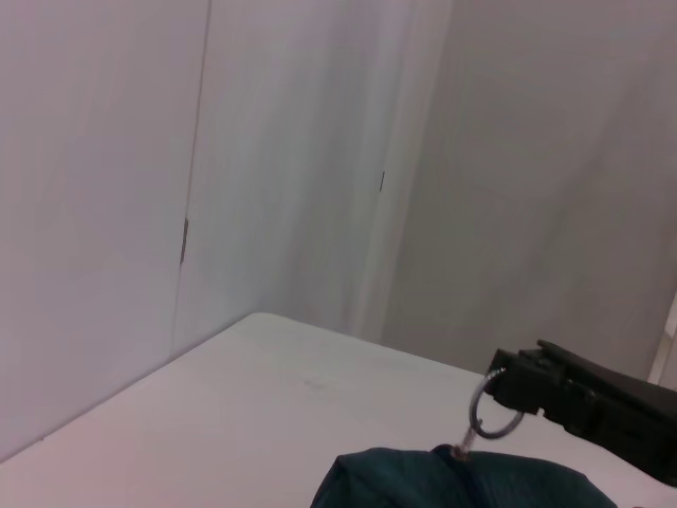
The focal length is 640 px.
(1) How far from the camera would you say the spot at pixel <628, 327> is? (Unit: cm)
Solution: 147.1
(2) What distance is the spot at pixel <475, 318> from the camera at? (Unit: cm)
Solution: 157.0
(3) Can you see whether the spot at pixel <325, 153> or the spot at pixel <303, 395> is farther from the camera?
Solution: spot at pixel <325, 153>
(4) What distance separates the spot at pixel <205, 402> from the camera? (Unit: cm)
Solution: 57.2
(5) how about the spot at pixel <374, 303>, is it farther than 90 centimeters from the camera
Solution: yep
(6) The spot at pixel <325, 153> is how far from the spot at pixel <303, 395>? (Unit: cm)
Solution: 37.8
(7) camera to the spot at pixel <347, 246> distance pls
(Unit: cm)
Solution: 112.3
